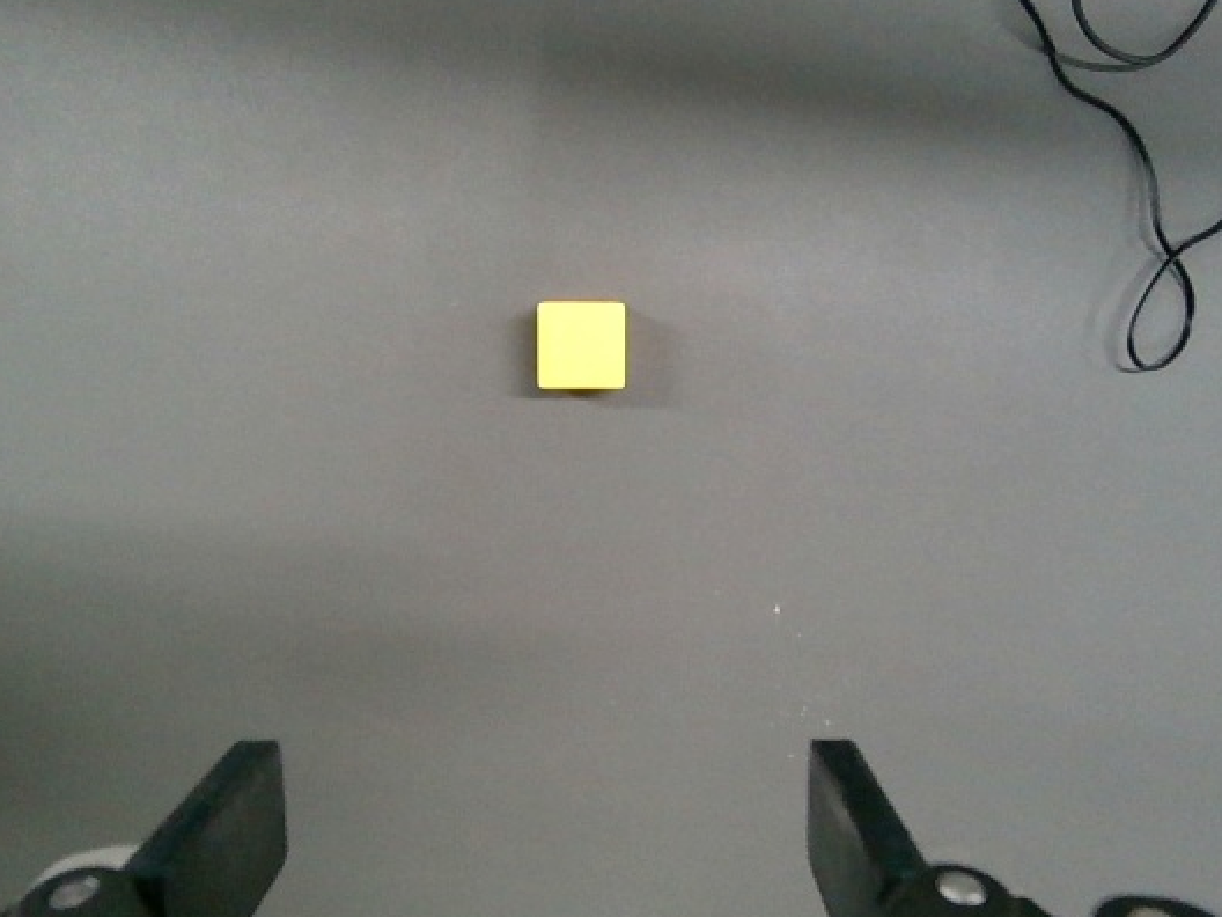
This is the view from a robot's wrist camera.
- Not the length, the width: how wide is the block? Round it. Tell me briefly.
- The block is roughly 5 cm across.
